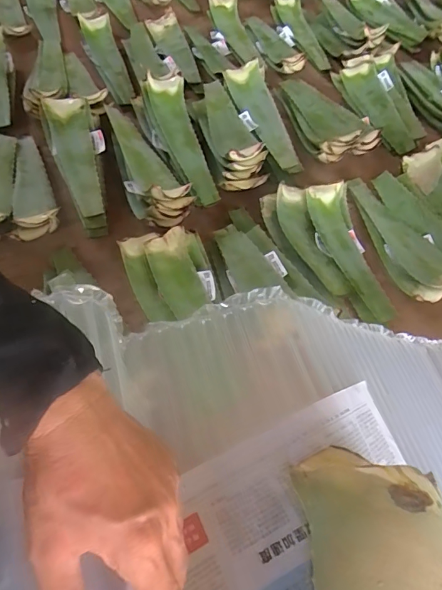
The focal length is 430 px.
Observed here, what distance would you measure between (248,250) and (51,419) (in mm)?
868

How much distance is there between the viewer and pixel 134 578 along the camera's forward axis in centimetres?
22.4

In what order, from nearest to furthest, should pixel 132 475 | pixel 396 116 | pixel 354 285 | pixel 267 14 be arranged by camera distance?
1. pixel 132 475
2. pixel 354 285
3. pixel 396 116
4. pixel 267 14

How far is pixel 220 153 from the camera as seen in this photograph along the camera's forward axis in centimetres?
119.8

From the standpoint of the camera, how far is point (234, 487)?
1.171ft

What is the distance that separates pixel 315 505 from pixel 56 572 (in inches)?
6.90

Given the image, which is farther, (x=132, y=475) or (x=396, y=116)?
(x=396, y=116)

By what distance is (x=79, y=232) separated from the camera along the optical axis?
3.511ft

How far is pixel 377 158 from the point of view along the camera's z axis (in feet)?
4.41

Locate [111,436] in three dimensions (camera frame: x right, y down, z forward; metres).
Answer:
(-0.061, 0.079, 0.240)

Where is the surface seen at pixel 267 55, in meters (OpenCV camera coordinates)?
(0.174, -0.904, 1.620)

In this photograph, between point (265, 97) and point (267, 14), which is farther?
point (267, 14)

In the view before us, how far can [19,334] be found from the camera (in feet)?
0.76

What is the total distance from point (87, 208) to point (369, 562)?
37.68 inches

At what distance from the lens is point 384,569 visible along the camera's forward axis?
10.80 inches

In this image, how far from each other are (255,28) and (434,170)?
0.97 meters

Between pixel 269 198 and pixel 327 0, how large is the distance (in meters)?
1.32

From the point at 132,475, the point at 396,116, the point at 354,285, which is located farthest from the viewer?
the point at 396,116

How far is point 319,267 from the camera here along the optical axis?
1071 millimetres

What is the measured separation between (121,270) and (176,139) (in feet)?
1.38

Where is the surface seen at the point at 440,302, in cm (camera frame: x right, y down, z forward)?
(54.8, 2.0, 107.1)

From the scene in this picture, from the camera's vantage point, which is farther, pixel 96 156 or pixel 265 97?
pixel 265 97

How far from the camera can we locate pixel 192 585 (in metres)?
0.32
